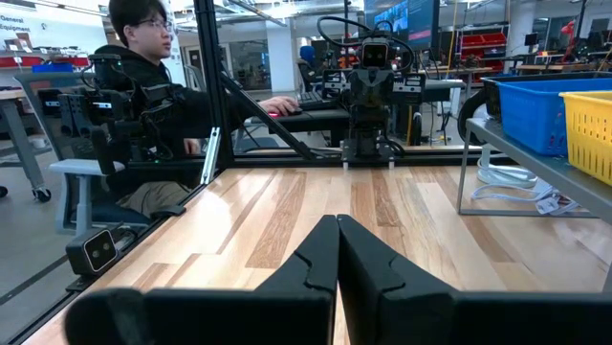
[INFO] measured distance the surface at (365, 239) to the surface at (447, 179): 24.9 inches
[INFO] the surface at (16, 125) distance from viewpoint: 106.1 inches
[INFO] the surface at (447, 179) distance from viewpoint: 25.5 inches
